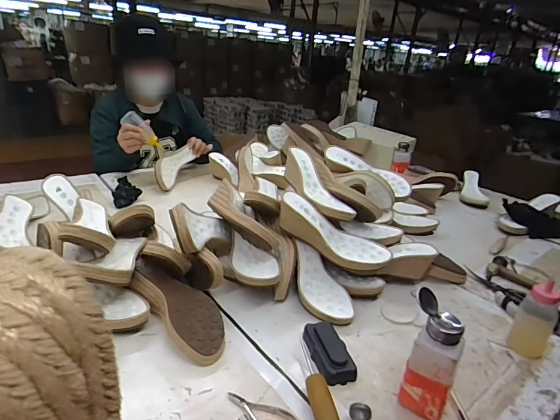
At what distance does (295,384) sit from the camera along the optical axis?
0.502 m

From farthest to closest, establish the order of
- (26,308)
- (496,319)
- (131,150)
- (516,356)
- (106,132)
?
(106,132)
(131,150)
(496,319)
(516,356)
(26,308)

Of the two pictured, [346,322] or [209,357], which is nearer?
[209,357]

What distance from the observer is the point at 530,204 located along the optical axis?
103.6cm

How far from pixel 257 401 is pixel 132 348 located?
0.209 m

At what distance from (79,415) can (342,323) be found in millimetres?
544

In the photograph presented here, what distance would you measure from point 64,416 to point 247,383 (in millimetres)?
430

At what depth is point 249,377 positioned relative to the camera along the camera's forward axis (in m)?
0.510

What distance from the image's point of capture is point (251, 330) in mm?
598

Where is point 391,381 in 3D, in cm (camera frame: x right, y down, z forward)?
(15.7, 24.3, 51.8)

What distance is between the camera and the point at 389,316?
65.9cm

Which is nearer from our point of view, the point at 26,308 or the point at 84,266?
the point at 26,308

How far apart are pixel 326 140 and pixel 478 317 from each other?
0.830 m

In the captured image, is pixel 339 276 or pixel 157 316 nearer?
pixel 157 316

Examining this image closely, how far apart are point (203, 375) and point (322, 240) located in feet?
0.985

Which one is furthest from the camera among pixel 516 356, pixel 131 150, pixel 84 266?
pixel 131 150

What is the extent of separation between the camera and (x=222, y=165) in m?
1.205

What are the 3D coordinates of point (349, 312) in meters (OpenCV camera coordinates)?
(0.118, 0.174, 0.624)

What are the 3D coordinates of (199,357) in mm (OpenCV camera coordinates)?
(-112, 207, 514)

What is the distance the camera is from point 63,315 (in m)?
0.108

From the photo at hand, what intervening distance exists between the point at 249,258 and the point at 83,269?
285 millimetres

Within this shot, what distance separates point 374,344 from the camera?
58.9 cm

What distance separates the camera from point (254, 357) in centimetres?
54.5
